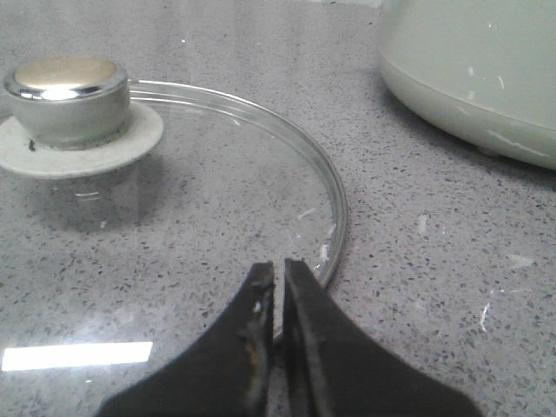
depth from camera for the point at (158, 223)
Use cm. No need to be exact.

About 20 cm

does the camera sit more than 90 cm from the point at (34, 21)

No

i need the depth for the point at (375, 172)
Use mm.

About 250 mm

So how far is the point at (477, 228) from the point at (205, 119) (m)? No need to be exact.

About 0.18 m

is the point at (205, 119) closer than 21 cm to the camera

No

